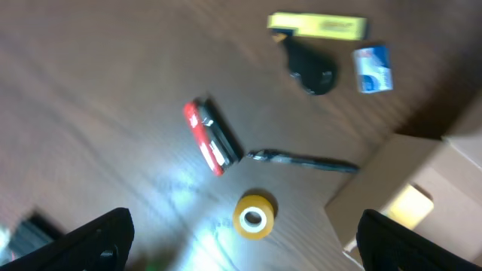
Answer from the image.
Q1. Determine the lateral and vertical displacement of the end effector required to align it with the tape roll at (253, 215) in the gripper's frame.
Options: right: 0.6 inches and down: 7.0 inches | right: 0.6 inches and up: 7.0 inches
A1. right: 0.6 inches and down: 7.0 inches

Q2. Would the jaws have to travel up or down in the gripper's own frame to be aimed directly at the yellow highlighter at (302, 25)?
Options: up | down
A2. up

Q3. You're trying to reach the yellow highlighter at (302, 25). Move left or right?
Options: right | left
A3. right

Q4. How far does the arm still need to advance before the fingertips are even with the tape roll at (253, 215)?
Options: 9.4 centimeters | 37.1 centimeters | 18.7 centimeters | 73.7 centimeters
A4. 18.7 centimeters

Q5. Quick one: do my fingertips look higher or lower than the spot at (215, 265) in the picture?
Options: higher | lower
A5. higher

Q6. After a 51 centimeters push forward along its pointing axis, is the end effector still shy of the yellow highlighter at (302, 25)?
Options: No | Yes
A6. No

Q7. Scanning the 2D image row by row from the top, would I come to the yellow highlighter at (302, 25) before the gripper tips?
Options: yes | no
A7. yes

